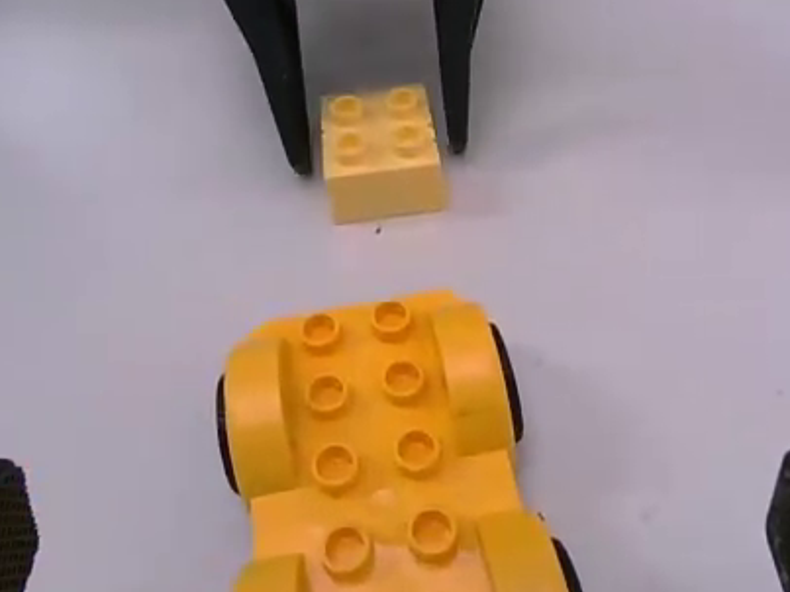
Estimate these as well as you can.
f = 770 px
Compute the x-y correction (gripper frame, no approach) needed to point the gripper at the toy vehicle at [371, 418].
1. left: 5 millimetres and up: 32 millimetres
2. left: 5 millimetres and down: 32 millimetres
2
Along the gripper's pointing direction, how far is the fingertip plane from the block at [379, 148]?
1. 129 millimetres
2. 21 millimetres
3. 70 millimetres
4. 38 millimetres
1
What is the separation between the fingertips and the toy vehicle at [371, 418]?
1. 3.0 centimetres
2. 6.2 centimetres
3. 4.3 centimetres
2
